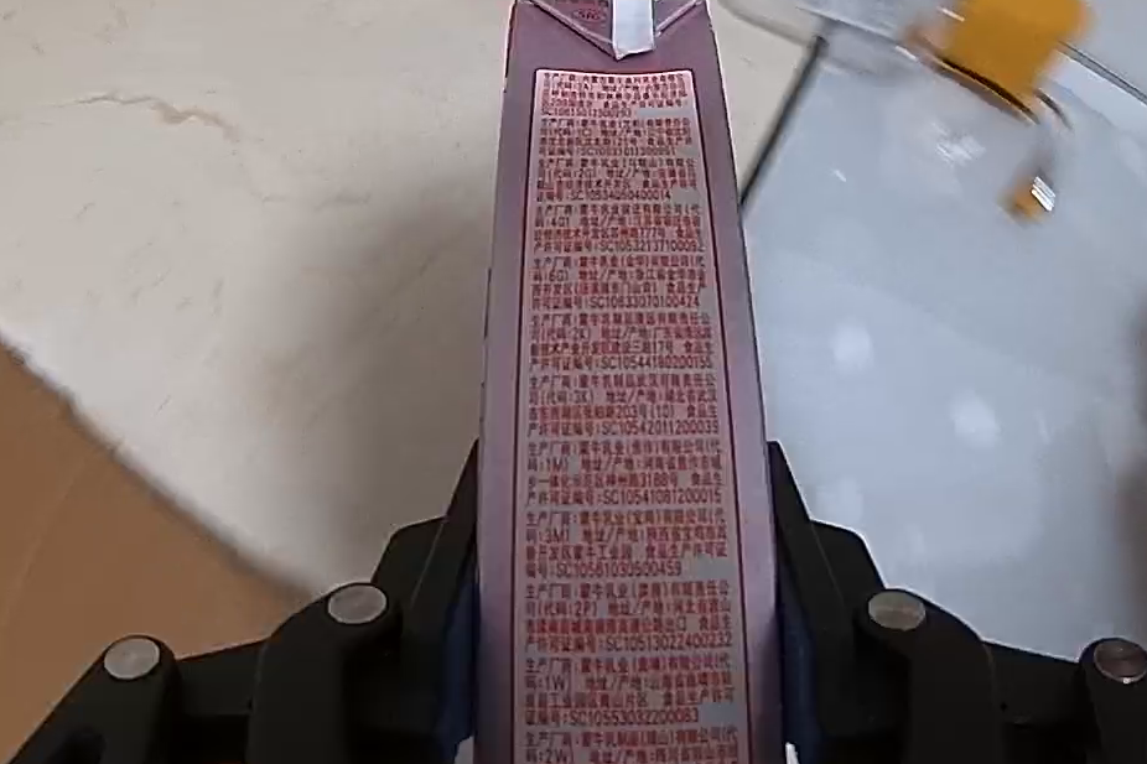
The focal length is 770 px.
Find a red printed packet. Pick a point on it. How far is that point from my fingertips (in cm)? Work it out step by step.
Where the fingertips would meet: pixel (613, 473), depth ≈ 13.1 cm
Red printed packet: pixel (628, 544), depth ≈ 7.9 cm
Forward = object depth - fingertip depth = 7.9 - 13.1 = -5.2 cm
Right of the fingertips ≈ 0.2 cm
Down from the fingertips ≈ -0.5 cm
Distance = sqrt(forward^2 + right^2 + down^2) = sqrt((-5.2)^2 + 0.2^2 + (-0.5)^2) = 5.2 cm
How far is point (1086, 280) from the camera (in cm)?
24.0
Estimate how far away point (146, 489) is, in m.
0.190
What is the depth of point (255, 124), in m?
0.254
